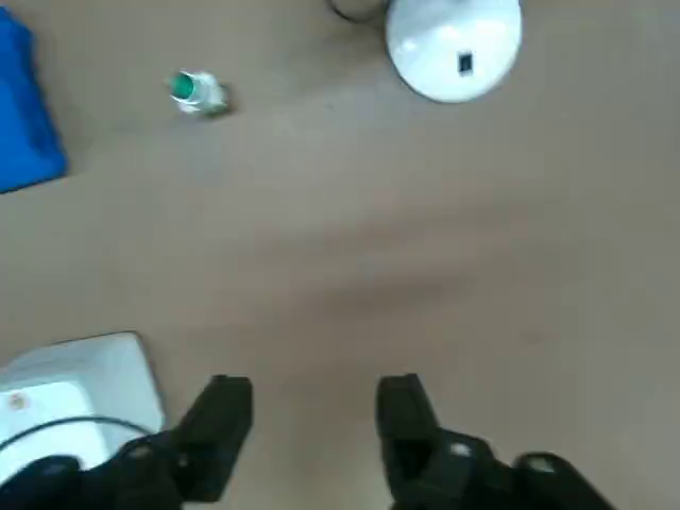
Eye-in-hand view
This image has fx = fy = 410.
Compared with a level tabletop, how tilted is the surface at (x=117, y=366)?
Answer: 89 degrees
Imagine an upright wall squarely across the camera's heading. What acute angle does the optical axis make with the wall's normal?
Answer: 77 degrees
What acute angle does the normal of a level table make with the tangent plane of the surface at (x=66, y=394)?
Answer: 88 degrees
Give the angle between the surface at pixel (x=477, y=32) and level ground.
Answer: 5 degrees
